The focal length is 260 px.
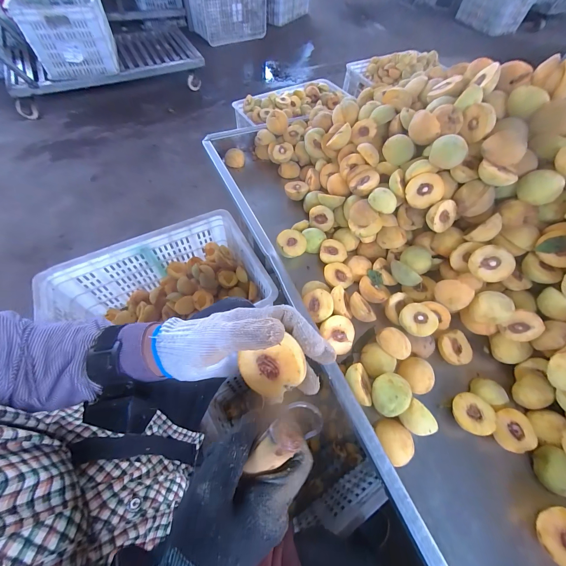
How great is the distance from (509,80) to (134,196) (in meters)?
1.29

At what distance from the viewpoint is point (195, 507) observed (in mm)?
168

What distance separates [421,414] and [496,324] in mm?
205

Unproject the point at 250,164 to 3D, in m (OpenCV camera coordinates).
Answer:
(-0.092, -0.331, 0.740)

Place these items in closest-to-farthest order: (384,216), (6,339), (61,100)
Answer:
1. (6,339)
2. (384,216)
3. (61,100)

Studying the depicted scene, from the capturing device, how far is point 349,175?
57.2 cm

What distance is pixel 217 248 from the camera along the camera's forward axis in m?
0.85

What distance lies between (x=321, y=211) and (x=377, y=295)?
0.22 meters

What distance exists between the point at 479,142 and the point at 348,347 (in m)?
0.43

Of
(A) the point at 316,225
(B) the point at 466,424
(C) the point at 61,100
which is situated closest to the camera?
(B) the point at 466,424

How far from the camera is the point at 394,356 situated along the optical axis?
0.43 metres

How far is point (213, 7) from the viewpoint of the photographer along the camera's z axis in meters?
1.98

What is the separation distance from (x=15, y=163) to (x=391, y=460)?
6.329ft

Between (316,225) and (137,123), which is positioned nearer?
(316,225)

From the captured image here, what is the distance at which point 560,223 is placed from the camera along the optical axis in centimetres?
44.5

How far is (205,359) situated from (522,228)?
0.55 metres

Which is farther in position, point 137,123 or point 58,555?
point 137,123

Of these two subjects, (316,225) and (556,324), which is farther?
(316,225)

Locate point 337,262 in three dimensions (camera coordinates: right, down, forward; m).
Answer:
(0.112, -0.041, 0.537)

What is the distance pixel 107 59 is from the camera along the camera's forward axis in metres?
1.35

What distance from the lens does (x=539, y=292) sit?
0.45 m

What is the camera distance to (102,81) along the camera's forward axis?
1.46 m

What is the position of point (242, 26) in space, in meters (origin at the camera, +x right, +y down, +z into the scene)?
(-0.324, -2.069, 2.131)
